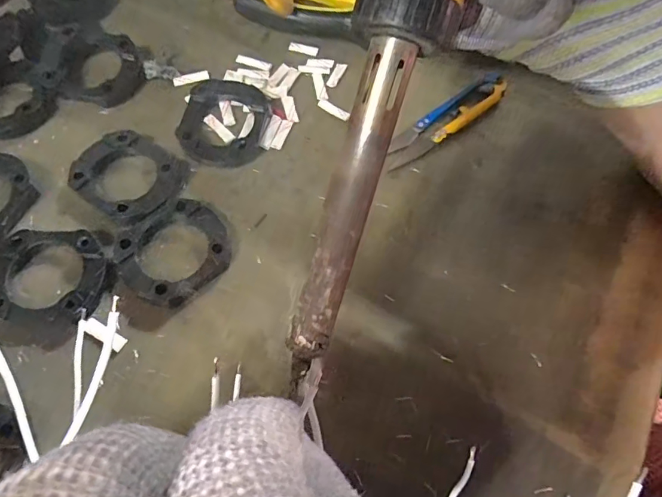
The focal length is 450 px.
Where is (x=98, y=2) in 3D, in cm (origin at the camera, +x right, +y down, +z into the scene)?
(-16.5, -17.4, 31.3)

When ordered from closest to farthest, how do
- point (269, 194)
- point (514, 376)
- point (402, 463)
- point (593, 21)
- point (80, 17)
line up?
point (593, 21), point (402, 463), point (514, 376), point (269, 194), point (80, 17)

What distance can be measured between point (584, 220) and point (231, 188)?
8.13 inches

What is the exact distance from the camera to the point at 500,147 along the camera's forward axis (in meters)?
0.290

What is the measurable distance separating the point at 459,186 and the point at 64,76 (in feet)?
0.836

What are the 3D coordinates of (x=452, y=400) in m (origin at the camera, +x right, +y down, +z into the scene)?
(0.057, 0.071, 0.216)

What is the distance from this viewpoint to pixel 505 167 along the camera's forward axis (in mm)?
285

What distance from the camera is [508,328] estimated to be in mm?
234

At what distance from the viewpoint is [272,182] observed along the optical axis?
0.266 metres

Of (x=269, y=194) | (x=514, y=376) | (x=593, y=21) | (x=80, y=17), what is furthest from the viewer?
(x=80, y=17)

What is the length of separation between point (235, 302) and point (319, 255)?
123mm

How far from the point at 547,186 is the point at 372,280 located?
12.6 cm

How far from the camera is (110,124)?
279mm

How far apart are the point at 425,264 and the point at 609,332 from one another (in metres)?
0.098

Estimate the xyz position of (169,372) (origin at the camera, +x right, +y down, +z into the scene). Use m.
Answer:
(-0.078, 0.060, 0.217)

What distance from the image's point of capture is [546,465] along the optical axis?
207 mm

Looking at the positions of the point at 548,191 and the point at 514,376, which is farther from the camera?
the point at 548,191

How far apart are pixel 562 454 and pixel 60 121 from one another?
328 mm

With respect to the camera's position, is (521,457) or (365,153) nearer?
(365,153)

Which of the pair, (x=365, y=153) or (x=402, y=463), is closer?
(x=365, y=153)

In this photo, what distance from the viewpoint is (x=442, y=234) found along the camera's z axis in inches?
10.23

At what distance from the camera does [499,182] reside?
0.279 m

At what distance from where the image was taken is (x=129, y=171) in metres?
0.264
